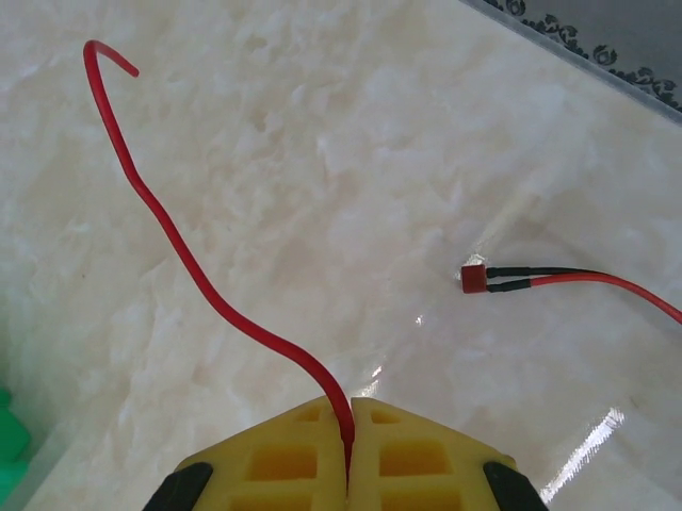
1. Find the distance between the point at (618,350) and the camera.
[A] 100 millimeters
[B] 359 millimeters
[C] 190 millimeters
[C]
2. Tell me if the point at (122,250) is beyond 100 millimeters from the camera.
[A] No
[B] Yes
[B]
3. Find the distance between the point at (103,166) and the camera.
[A] 85 millimeters
[B] 262 millimeters
[C] 124 millimeters
[D] 180 millimeters
[B]
4. For this image, determine the depth of the point at (188,284).
[A] 241 millimeters
[B] 341 millimeters
[C] 121 millimeters
[D] 171 millimeters
[A]
5. What's the z-distance of the point at (338,371) from the camera?
[A] 714 millimeters
[B] 218 millimeters
[C] 120 millimeters
[D] 394 millimeters
[B]
6. Distance from the point at (223,31) to the point at (188,284)?
[A] 474 millimeters
[B] 155 millimeters
[C] 88 millimeters
[D] 271 millimeters
[B]
